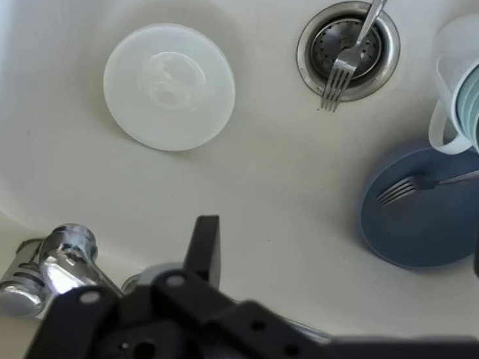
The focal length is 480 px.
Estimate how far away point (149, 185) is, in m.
0.530
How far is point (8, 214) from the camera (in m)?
0.403
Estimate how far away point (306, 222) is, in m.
0.589
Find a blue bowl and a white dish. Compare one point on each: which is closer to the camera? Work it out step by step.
Blue bowl: pixel (420, 231), depth ≈ 59.5 cm
White dish: pixel (168, 75), depth ≈ 50.2 cm
Compare the depths: 50.2 < 59.5
Closer: white dish
